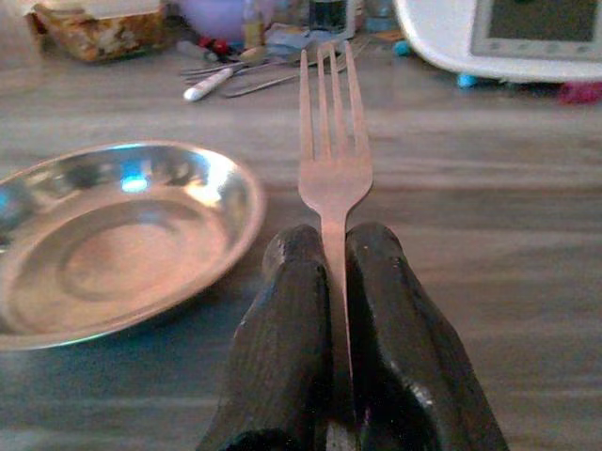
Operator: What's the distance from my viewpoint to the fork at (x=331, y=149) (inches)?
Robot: Around 5.1 in.
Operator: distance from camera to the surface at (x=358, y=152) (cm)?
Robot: Around 12.5 cm.
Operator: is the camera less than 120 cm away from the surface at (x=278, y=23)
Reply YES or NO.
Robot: YES.
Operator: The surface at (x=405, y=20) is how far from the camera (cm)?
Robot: Around 37.3 cm.
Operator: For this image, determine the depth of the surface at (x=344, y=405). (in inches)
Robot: Around 2.8 in.
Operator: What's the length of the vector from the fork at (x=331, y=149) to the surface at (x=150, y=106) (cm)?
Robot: Around 27.8 cm.
